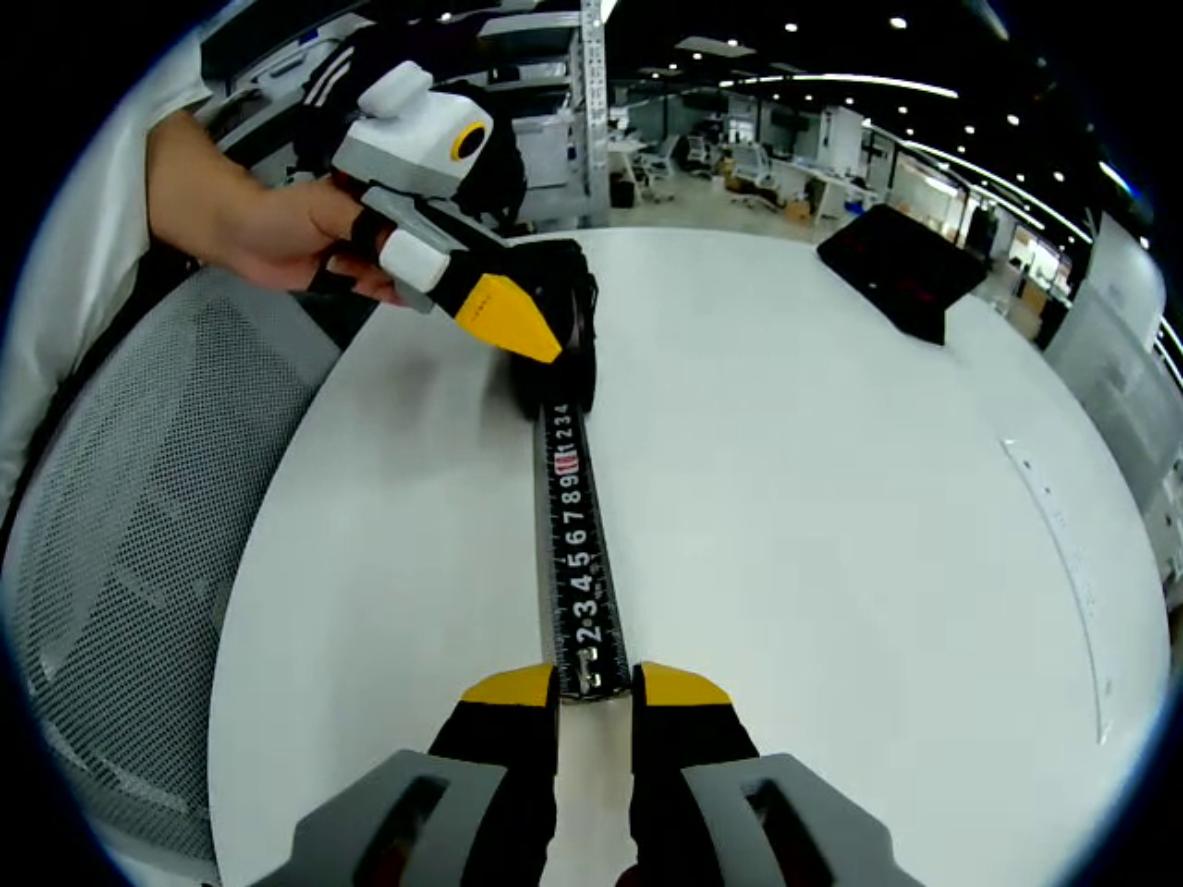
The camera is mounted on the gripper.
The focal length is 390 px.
Is the breadth of the tape measure at column 577, row 573 smaller than 1 centimetre?
A. No B. Yes
A.
